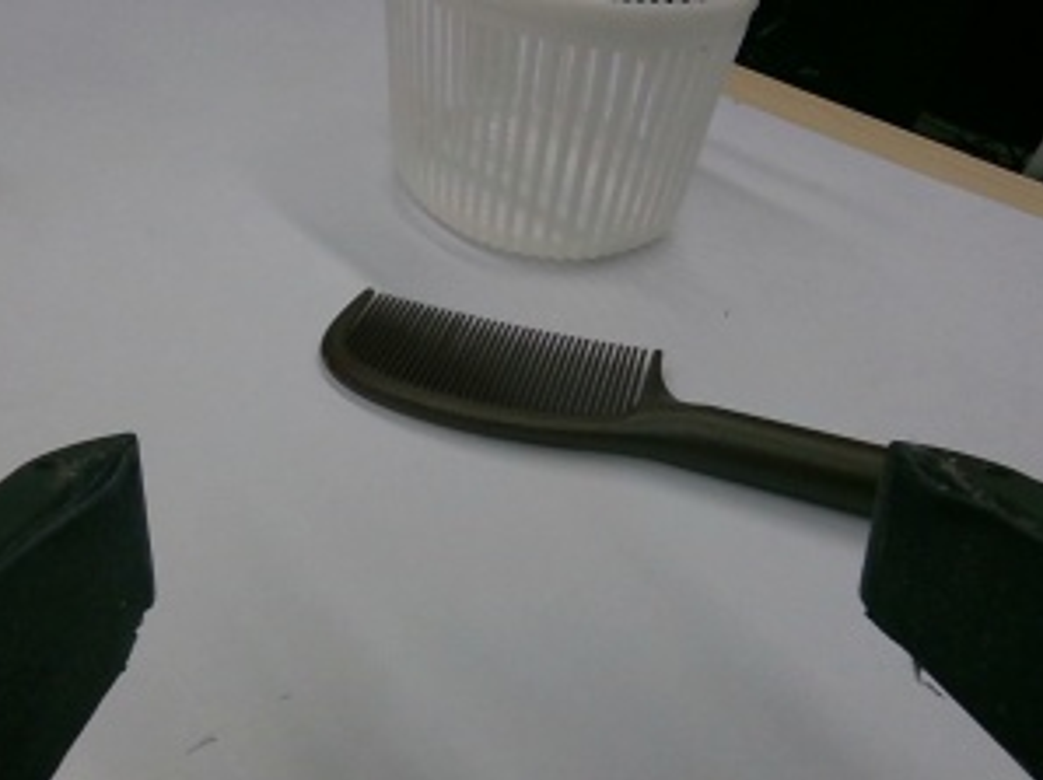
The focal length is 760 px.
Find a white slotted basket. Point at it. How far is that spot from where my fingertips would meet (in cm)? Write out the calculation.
Where the fingertips would meet: pixel (499, 463), depth ≈ 11.2 cm
White slotted basket: pixel (551, 92), depth ≈ 23.6 cm
Forward = object depth - fingertip depth = 23.6 - 11.2 = 12.4 cm
Right of the fingertips ≈ 2.6 cm
Down from the fingertips ≈ -10.8 cm
Distance = √(forward² + right² + down²) = √(12.4² + 2.6² + (-10.8)²) = 16.6 cm
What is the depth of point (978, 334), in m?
0.267
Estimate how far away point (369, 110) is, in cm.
37.6
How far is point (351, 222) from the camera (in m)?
0.303
